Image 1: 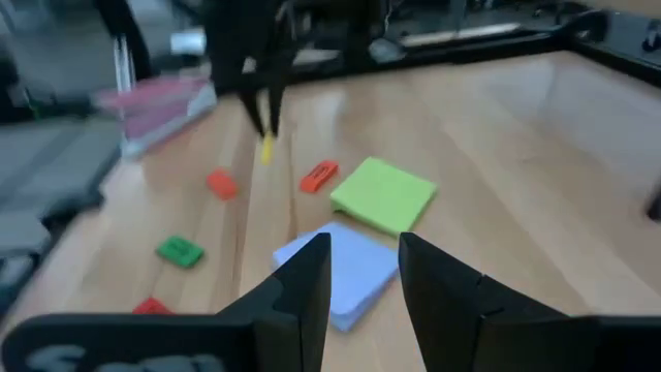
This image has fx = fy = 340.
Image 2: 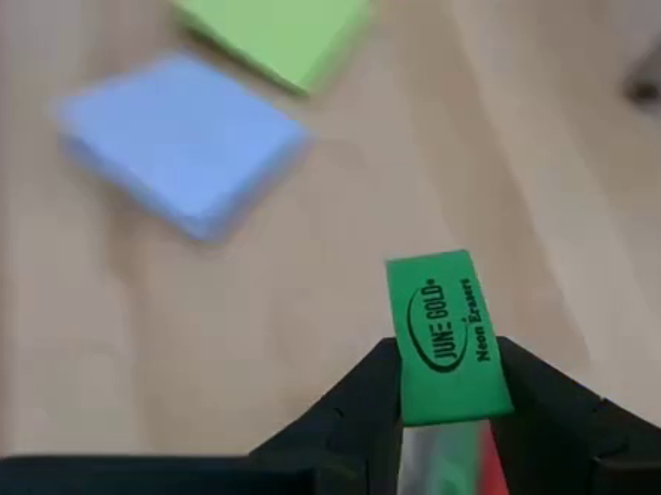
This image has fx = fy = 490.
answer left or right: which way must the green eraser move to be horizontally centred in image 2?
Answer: left
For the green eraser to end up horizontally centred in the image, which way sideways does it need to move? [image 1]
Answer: right
